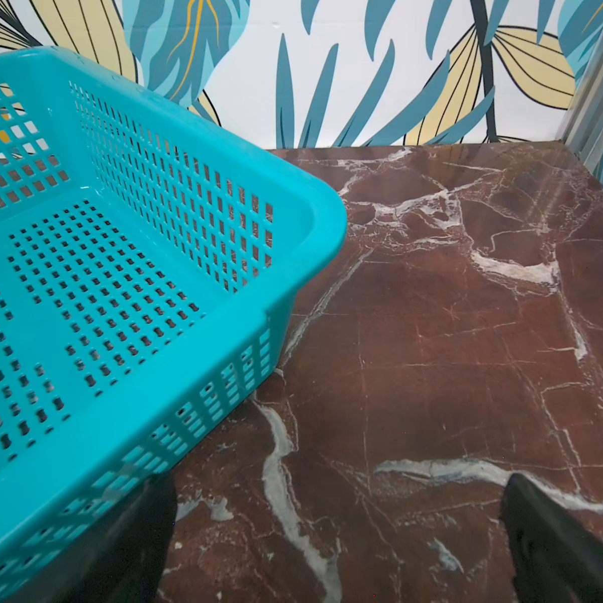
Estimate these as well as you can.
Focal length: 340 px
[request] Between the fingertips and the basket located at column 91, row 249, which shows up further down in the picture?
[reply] the fingertips
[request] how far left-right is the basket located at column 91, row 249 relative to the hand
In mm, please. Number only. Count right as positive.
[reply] -201
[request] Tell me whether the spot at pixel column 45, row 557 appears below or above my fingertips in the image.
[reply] below
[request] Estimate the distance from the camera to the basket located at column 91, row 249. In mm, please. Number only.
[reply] 280
